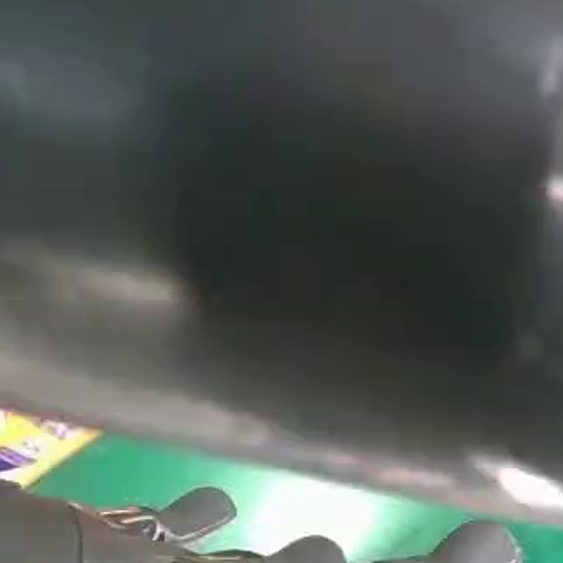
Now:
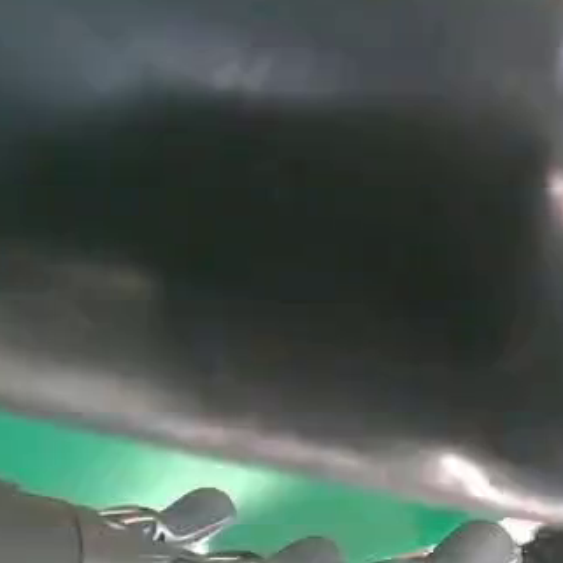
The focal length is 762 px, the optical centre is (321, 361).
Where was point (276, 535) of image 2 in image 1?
out of view
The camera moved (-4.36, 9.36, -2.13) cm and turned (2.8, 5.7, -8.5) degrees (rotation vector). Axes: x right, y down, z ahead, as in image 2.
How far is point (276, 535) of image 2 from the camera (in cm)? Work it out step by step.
Match in image 1: out of view, so can't triangulate
Depth ≈ 64.8 cm
